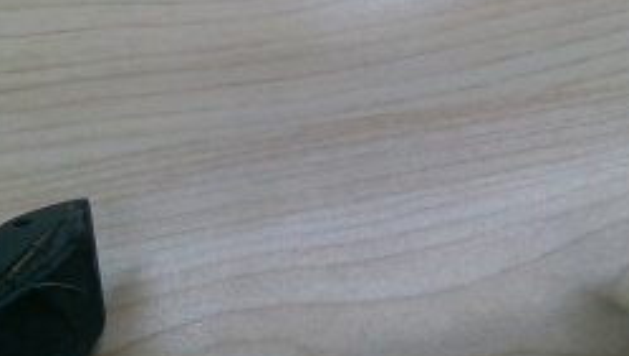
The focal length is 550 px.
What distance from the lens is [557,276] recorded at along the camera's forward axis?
0.10 m

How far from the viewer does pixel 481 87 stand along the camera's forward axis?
118 mm

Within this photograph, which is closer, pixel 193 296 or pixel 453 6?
pixel 193 296

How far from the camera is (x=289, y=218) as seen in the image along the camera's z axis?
0.10m

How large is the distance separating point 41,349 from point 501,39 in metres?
0.11

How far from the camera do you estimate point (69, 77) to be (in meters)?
0.12

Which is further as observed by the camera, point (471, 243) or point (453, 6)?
point (453, 6)

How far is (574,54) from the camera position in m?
0.12

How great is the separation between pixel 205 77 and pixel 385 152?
0.138 feet

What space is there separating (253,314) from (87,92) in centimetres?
6.1

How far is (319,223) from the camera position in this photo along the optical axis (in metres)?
0.10

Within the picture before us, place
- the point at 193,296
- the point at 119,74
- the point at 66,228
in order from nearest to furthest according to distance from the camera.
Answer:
the point at 66,228, the point at 193,296, the point at 119,74

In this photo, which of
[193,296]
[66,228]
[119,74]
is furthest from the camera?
[119,74]

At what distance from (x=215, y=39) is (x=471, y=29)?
57 mm

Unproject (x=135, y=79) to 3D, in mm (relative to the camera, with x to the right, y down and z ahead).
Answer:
(-39, -21, 120)

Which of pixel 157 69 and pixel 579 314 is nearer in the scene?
pixel 579 314

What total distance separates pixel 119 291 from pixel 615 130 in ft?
0.34

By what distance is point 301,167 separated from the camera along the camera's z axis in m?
0.11

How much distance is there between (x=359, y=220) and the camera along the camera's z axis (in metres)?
0.10

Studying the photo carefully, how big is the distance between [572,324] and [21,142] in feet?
0.37

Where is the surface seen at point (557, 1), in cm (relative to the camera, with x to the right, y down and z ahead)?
(5.6, -4.1, 12.9)

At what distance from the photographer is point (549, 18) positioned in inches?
5.00

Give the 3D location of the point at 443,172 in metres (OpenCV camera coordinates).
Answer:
(0.025, -0.001, 0.109)
